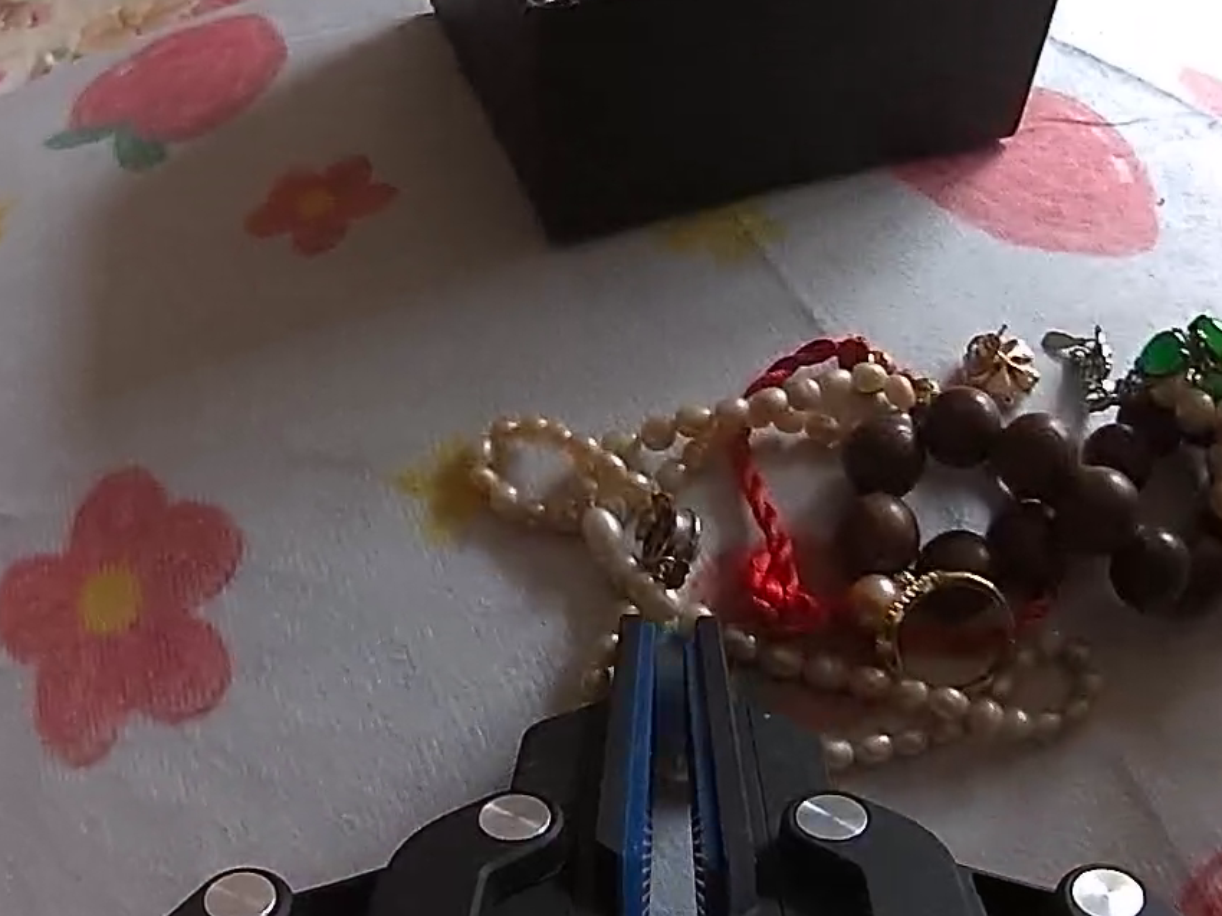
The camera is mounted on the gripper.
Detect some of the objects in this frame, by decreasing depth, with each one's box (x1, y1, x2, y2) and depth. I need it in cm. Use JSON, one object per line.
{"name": "silver jewelry", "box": [1041, 325, 1124, 436], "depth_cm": 16.6}
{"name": "pearl necklace", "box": [469, 359, 1101, 772], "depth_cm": 14.4}
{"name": "silver jewelry", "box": [634, 496, 702, 590], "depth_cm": 13.8}
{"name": "red braided cord", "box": [732, 336, 873, 633], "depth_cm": 13.1}

